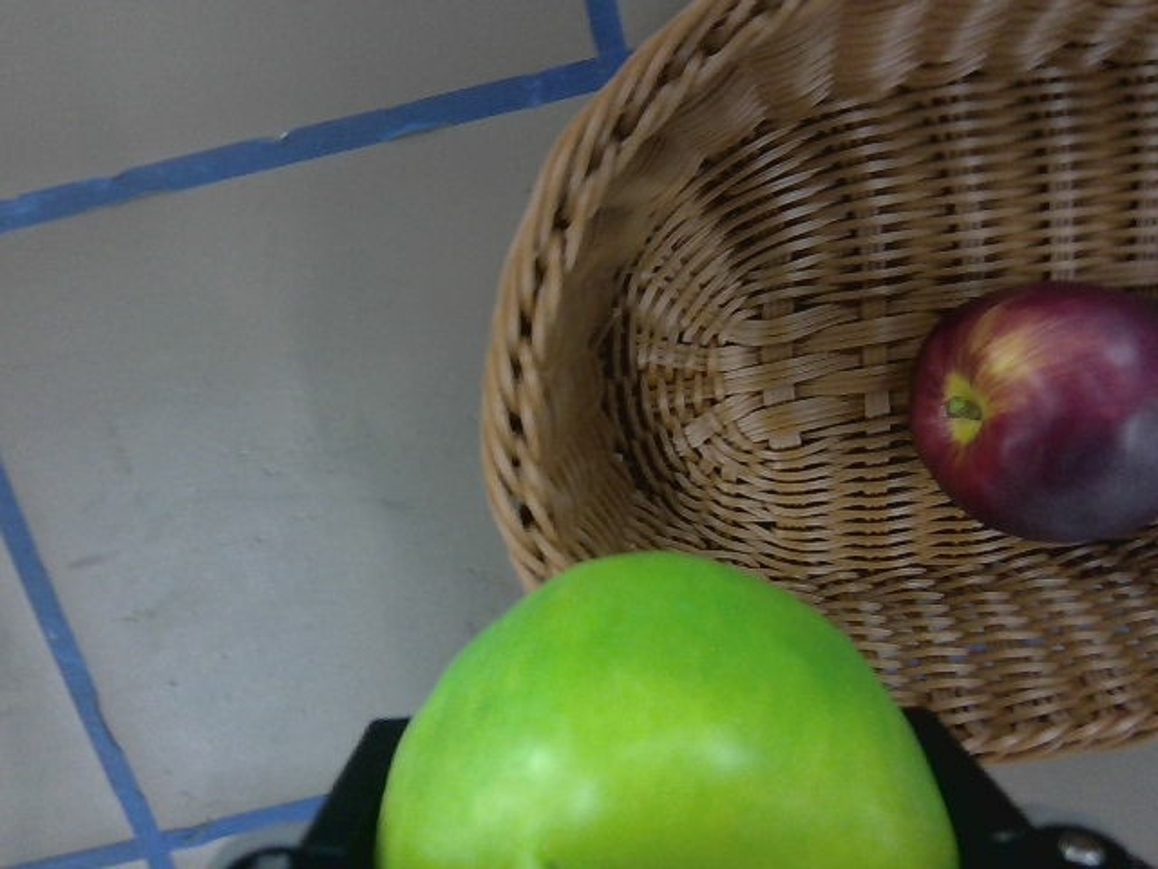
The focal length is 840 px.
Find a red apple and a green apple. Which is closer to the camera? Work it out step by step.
Red apple: pixel (1035, 384), depth ≈ 23.8 cm
Green apple: pixel (661, 714), depth ≈ 10.5 cm
Compare the depths: 10.5 < 23.8
Answer: green apple
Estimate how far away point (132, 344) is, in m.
0.28
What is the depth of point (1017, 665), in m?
0.28
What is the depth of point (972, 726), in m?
0.27
